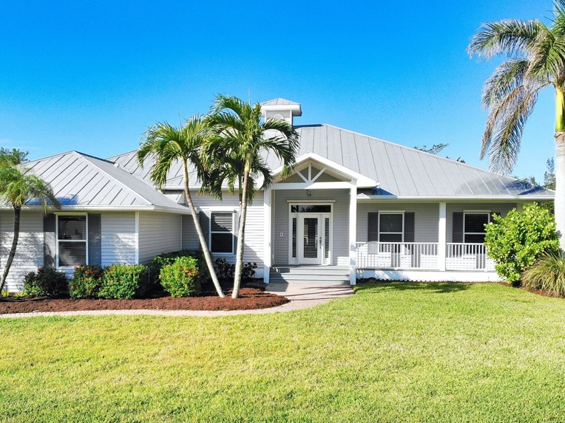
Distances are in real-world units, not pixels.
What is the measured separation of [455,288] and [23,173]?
13.7 meters

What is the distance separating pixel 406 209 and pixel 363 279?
3.43 metres

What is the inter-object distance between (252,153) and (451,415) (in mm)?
7791

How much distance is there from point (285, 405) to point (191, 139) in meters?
7.86

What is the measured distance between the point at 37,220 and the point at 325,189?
9.86 metres

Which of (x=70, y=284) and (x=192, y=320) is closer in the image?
(x=192, y=320)

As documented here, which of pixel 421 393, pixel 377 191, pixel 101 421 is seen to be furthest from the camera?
pixel 377 191

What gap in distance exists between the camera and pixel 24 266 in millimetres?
12334

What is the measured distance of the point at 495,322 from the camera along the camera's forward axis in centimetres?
937

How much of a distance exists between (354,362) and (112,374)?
11.8 feet

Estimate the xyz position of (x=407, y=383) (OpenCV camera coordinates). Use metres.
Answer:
(1.63, 2.27, 5.62)

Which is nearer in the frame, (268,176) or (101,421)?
(101,421)

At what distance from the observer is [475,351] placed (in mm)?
7204

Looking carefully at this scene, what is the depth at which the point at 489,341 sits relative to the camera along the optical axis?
785 centimetres

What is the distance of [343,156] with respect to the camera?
19.3 metres

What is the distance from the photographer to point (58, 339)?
295 inches

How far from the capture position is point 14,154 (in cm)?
1423

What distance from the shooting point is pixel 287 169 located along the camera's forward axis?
12.7 metres

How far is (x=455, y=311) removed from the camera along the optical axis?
10.4m

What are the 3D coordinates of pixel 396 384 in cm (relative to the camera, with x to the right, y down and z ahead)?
(149, 228, 559)

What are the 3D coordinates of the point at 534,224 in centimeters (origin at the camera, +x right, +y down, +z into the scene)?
(792, 43, 1414)

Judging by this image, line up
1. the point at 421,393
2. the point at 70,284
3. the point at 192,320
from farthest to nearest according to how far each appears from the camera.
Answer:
the point at 70,284
the point at 192,320
the point at 421,393

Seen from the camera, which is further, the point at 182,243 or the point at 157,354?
the point at 182,243
